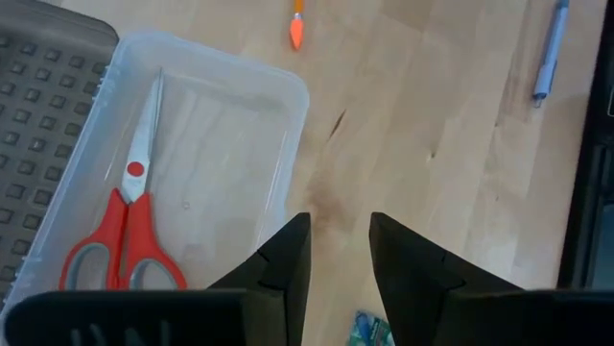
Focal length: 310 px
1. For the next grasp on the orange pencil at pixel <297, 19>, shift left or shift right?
left
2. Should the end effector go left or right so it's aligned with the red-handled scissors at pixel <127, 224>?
left
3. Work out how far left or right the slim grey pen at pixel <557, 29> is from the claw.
right by 0.251 meters
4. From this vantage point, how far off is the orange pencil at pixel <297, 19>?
0.272 meters
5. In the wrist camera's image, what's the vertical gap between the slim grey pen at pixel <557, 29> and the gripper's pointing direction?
up by 0.090 meters
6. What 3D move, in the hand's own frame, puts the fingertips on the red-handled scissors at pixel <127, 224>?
left by 0.138 meters / down by 0.049 meters / forward by 0.093 meters
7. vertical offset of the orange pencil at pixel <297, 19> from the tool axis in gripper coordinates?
up by 0.092 meters
